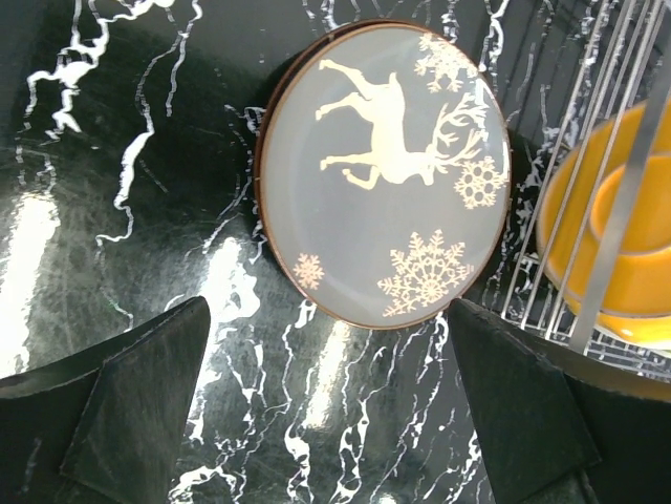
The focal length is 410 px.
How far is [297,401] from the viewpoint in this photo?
1.072ft

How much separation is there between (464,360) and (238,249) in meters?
0.189

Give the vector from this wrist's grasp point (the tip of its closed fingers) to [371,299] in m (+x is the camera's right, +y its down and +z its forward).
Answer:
(0.027, 0.013, 0.154)

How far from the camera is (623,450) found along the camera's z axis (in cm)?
6.1

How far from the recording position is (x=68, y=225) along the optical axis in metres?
0.234

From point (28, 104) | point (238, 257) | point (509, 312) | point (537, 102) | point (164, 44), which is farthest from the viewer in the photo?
point (509, 312)

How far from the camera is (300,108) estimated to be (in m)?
0.251

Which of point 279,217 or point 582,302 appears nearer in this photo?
point 279,217

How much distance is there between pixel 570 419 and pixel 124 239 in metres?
0.249

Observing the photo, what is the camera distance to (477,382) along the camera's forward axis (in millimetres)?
120

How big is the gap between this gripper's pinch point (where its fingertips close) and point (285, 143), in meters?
0.136

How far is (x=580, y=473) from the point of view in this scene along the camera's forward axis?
7.2 centimetres

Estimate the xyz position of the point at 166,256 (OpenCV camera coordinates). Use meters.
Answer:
(-0.110, 0.001, 0.261)

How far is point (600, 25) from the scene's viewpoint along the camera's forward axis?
40.7 centimetres

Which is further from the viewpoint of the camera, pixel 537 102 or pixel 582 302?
pixel 537 102

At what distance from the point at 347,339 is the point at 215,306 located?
11.3 centimetres

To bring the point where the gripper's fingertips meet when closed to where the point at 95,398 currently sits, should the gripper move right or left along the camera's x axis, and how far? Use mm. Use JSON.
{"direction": "left", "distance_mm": 44}

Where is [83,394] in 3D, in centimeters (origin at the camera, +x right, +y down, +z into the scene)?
(-4.6, 2.5, 7.3)

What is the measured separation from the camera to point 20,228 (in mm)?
224

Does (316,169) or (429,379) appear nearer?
(316,169)

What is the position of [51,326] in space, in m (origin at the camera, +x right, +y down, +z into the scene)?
(-0.169, 0.041, 0.239)

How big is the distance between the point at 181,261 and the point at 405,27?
0.214 meters

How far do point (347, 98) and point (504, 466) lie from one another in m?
0.235

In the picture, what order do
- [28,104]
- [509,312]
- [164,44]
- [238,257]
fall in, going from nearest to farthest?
[28,104]
[164,44]
[238,257]
[509,312]

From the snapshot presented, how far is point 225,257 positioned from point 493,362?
0.684ft

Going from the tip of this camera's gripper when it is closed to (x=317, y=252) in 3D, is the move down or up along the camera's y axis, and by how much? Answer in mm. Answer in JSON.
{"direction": "up", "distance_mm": 22}

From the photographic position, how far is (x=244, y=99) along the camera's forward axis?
26.5cm
